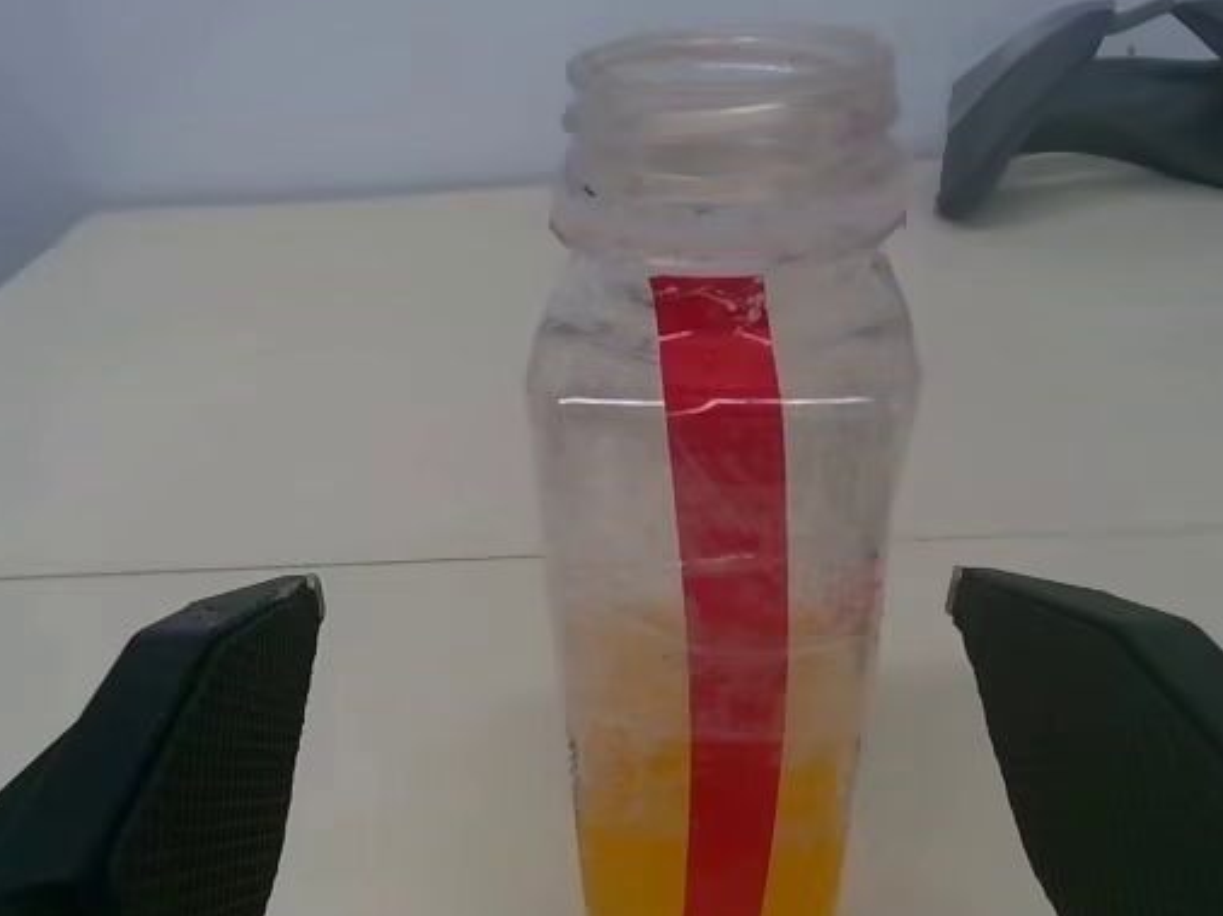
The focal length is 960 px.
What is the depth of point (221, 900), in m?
0.072
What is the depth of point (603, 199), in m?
0.100
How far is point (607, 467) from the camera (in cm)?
10.5
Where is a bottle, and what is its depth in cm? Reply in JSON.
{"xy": [723, 373], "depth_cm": 10.0}
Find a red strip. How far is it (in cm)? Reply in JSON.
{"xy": [714, 320], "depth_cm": 10.0}
